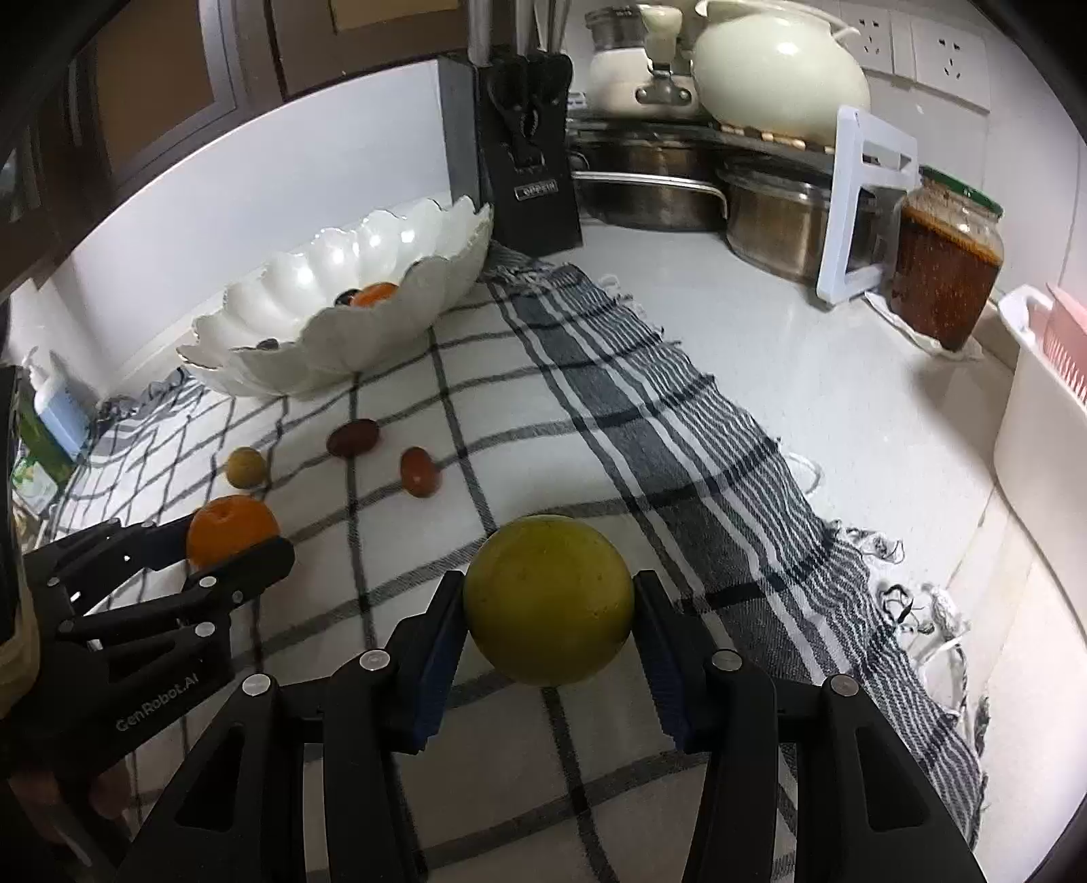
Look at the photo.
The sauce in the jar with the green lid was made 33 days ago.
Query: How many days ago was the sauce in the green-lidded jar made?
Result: The sauce was made 33 days ago.
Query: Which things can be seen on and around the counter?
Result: There are round fruits, a scalloped white bowl, a checked cloth, a black knife block, metal pots, a jar with a green lid and two black grippers.
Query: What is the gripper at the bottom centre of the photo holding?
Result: A yellow-green round fruit
Query: Report the point-to-point distance between the black knife block at (526,157) and the yellow-green round fruit at (549,598). Measure in millimeters. No need to be exact. Answer in a sentence.
Result: Measured point to point, the black knife block at (526,157) and the yellow-green round fruit at (549,598) are 371 mm apart.
Query: What width must the gripper clear to close on the yellow-green round fruit at (549,598) in millimeters? No need to be exact. Answer in a sentence.
Result: To fit around the yellow-green round fruit at (549,598), the fingers should spread 44 mm.
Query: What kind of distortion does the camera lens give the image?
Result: Wide-angle, fisheye-like curving
Query: What's nearer the camera in this picture, the yellow-green round fruit at (549,598) or the black knife block at (526,157)? Answer in a sentence.
Result: In the comparison between the yellow-green round fruit at (549,598) and the black knife block at (526,157), the closer to the camera is the yellow-green round fruit.
